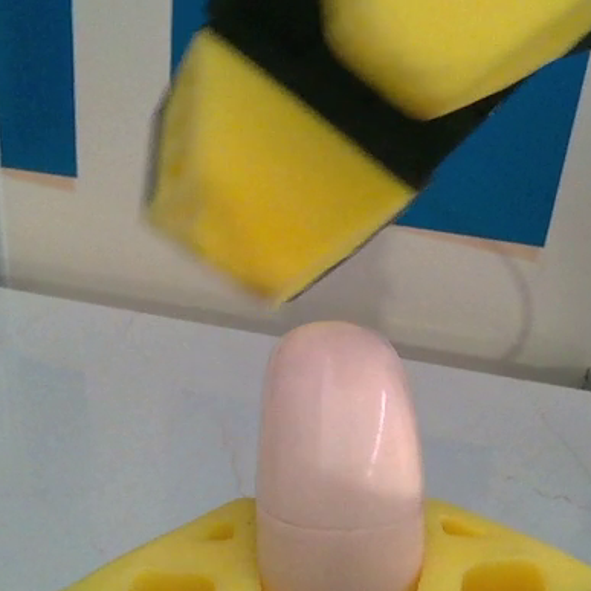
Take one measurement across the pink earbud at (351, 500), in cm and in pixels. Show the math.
True size ≈ 1.9 cm
Edges: (257, 500), (422, 500)
Size in the image = 422 - 257 = 165 px
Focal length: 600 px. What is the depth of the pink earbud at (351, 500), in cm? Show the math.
Distance from the camera = focal length · true size / size in the image = 600 · 1.9 / 165 = 6.9 cm
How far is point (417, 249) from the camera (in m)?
0.65
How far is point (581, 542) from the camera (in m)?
0.39
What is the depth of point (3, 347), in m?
0.55
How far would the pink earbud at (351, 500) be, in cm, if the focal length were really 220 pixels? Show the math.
Distance from the camera = focal length · true size / size in the image = 220 · 1.9 / 165 = 2.5 cm
